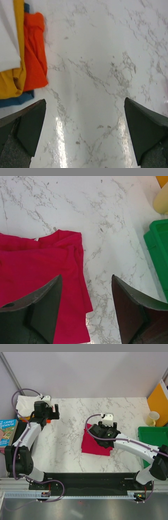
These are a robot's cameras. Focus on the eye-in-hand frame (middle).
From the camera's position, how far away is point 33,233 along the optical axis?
348 millimetres

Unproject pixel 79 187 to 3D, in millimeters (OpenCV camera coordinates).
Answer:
(-12, -220, 414)

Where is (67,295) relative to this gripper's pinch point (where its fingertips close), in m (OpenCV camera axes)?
(-0.038, 0.055, 0.146)

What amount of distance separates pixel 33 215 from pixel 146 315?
14.56 inches

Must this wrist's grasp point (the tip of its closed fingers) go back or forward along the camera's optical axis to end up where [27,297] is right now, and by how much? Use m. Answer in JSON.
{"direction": "back", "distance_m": 0.058}

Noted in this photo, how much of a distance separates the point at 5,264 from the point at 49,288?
0.724 ft

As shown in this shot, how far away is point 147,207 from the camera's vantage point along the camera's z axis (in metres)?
0.447

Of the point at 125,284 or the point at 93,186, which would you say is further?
the point at 93,186

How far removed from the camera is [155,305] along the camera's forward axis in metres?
0.069

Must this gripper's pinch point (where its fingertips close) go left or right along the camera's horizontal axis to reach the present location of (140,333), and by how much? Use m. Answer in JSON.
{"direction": "right", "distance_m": 0.026}

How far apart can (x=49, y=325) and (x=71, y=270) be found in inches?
8.09

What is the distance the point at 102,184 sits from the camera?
1.424 feet

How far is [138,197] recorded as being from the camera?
0.450m

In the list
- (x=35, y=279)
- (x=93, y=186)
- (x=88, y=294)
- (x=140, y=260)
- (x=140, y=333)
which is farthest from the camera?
(x=93, y=186)

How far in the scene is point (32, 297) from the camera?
9.0 cm

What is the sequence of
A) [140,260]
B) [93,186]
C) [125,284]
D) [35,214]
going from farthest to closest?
[93,186] > [140,260] > [35,214] > [125,284]

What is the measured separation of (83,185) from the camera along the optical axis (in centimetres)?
41.8

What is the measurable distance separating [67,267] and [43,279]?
0.058 meters

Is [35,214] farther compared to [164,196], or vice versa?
[164,196]

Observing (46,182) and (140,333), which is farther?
(46,182)

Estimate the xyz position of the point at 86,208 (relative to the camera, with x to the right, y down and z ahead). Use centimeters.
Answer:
(0.7, -15.2, 39.9)

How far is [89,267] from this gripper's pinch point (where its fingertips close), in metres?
0.203

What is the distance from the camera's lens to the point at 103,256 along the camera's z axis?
368 millimetres

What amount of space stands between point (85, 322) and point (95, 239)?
0.211 meters

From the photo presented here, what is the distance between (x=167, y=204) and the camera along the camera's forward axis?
402mm

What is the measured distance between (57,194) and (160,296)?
16.01 inches

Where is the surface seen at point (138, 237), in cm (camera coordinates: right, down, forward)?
(16.4, -6.8, 40.6)
